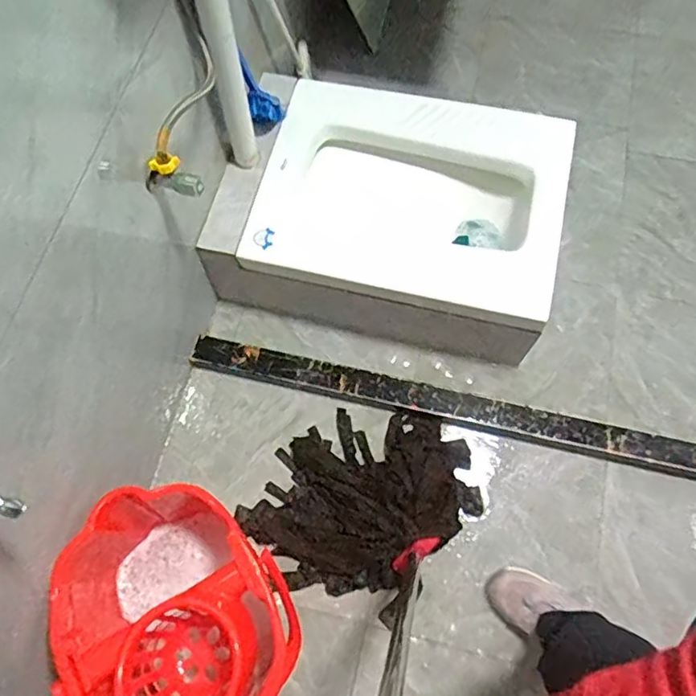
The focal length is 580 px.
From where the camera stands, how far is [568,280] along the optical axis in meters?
1.33

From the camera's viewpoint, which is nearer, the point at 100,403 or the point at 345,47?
the point at 100,403

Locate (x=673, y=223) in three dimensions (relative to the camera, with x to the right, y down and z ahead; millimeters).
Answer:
(771, -296, 1368)

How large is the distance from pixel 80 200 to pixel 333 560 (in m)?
0.75

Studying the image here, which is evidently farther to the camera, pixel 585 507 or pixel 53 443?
pixel 585 507

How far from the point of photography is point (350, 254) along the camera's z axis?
135.0cm

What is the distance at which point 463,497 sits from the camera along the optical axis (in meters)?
1.11

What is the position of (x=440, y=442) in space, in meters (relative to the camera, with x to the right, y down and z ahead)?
(0.185, 0.188, 1.154)

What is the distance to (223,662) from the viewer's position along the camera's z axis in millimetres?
867

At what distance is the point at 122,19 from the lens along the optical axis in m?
0.75

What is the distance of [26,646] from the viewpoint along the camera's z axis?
0.84 metres

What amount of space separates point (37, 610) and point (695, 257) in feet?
4.76

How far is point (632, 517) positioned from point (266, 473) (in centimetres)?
71.6

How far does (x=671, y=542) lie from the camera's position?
110.3 cm

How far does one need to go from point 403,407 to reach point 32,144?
30.92 inches

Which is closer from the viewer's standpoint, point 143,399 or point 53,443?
point 53,443

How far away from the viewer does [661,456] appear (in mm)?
1109

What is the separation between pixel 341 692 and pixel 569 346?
32.06 inches

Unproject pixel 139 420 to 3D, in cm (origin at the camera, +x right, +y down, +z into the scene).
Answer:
(-39.1, 13.6, 108.3)

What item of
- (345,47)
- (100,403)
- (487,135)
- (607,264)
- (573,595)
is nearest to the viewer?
(100,403)

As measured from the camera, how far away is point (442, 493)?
111.0cm

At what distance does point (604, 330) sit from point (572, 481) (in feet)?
1.16

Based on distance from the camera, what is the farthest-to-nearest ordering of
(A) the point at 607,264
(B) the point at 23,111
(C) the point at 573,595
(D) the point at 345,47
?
(D) the point at 345,47 > (A) the point at 607,264 > (C) the point at 573,595 > (B) the point at 23,111
